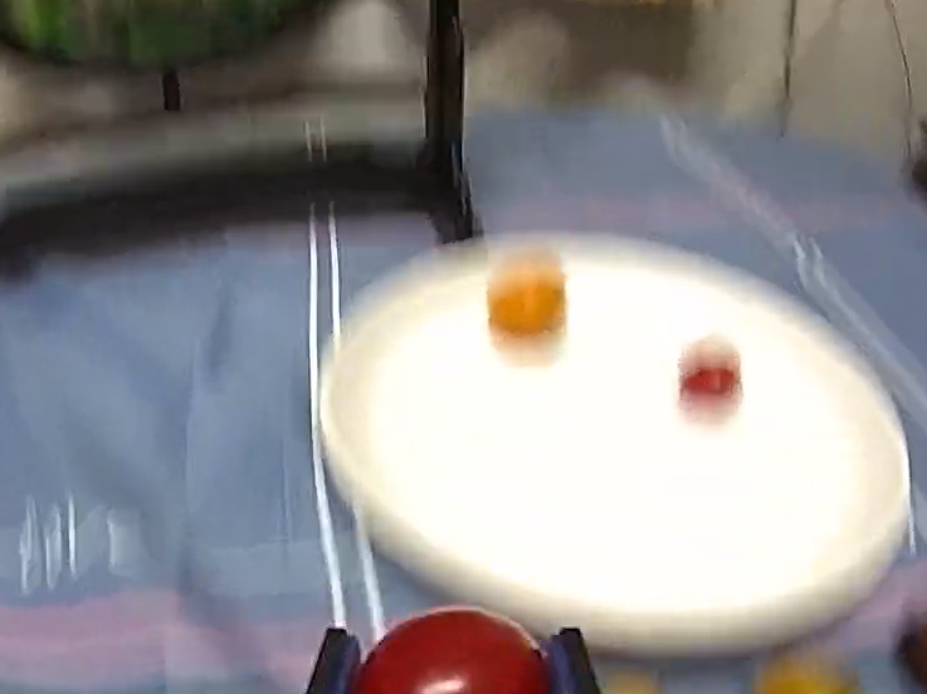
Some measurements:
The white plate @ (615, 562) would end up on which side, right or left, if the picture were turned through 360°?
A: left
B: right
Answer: B
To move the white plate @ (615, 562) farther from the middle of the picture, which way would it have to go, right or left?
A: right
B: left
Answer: A
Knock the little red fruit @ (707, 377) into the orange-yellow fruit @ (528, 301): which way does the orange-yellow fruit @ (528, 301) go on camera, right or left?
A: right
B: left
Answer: B
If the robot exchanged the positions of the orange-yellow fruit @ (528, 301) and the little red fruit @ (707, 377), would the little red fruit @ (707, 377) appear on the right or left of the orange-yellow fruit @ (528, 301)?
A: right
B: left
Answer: B
